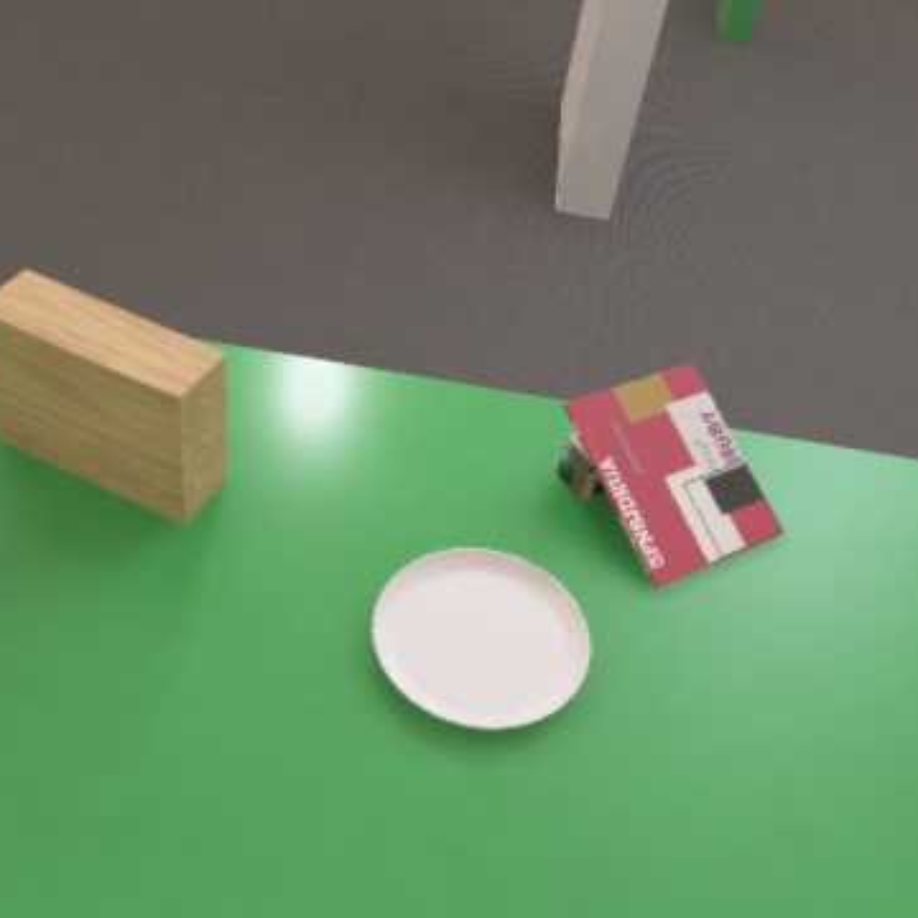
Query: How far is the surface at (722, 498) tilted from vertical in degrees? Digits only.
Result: 67
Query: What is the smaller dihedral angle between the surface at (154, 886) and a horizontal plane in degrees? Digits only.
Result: 0
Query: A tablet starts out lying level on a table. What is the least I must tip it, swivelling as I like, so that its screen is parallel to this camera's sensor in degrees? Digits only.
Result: 46
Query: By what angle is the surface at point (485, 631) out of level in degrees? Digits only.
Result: 0
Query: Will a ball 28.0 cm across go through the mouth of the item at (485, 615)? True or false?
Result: false
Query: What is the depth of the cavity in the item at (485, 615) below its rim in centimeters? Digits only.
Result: 0.7
